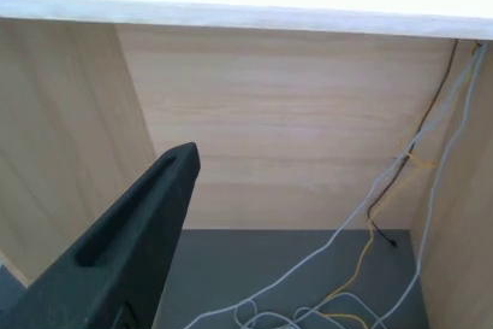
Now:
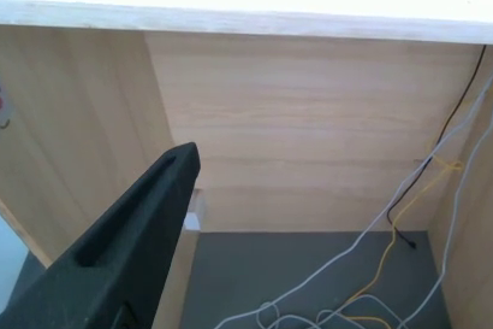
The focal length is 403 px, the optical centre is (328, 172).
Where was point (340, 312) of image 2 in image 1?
[318, 310]
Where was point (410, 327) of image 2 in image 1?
[387, 324]
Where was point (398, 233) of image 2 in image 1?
[378, 231]
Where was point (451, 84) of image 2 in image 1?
[424, 82]
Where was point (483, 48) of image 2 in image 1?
[455, 45]
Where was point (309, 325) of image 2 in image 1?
[286, 323]
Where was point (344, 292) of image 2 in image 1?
[323, 289]
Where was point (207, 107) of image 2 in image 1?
[182, 104]
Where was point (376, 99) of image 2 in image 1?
[351, 97]
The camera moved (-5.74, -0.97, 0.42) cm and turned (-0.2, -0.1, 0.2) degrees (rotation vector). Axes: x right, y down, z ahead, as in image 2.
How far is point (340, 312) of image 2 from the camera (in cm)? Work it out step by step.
In image 1: (318, 310)
Lens distortion: small
Corrected for the turn = (318, 310) rotated by (0.2, 0.1, -0.2) degrees = (319, 308)
Parallax in x = 319 - 340 = -21 px
Pixels from centre = 319 - 328 = -9 px
Depth = (focal length × move right - pixels from centre × move ahead) / parallax = (403 × (-5.74) - (-9) × 0.42) / (-21) = (-2313.22 - (-3.78)) / (-21) = -2309.44 / (-21) = 110.0 cm
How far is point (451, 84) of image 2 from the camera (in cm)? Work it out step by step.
In image 1: (424, 82)
Lens distortion: small
Corrected for the turn = (424, 82) rotated by (0.2, 0.1, -0.2) degrees = (425, 80)
Parallax in x = 425 - 451 = -26 px
Pixels from centre = 425 - 328 = 97 px
Depth = (focal length × move right - pixels from centre × move ahead) / parallax = (403 × (-5.74) - 97 × 0.42) / (-26) = (-2313.22 - 40.74) / (-26) = -2353.96 / (-26) = 90.5 cm
